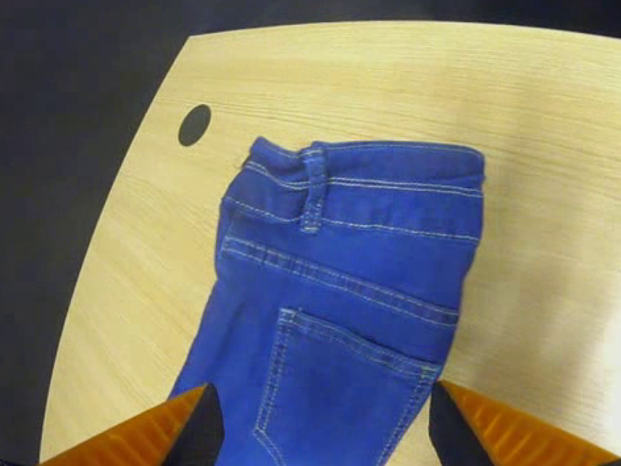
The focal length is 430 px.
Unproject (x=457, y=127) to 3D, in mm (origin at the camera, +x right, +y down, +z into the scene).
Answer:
(96, -78, 255)

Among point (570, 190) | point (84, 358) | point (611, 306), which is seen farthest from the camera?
point (84, 358)

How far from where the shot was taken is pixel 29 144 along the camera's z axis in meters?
0.385

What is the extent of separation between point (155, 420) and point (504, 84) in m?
0.282

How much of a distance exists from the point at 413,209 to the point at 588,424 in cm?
17.5

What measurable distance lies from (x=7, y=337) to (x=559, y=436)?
0.582 meters

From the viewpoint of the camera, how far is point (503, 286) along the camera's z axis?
8.40 inches

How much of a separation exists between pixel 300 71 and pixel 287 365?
28.2cm

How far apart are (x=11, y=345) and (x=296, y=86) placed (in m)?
0.506

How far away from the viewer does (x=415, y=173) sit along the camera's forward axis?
9.91 inches

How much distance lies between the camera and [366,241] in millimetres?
255

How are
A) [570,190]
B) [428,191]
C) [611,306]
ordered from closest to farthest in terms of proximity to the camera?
[611,306], [570,190], [428,191]

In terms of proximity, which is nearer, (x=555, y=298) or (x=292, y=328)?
(x=555, y=298)

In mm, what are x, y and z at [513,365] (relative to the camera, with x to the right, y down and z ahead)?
(109, 82, 197)

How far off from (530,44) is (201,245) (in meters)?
0.326

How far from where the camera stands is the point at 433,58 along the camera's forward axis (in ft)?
0.916

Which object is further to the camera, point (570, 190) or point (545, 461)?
point (570, 190)

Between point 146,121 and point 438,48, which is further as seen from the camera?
point 146,121

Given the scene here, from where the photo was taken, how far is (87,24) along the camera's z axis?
1.252ft

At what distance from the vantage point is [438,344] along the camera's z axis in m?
0.215

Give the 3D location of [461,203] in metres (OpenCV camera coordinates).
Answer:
(0.087, -0.019, 0.231)

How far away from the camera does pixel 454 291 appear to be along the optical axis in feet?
0.726

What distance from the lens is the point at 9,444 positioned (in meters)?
0.447
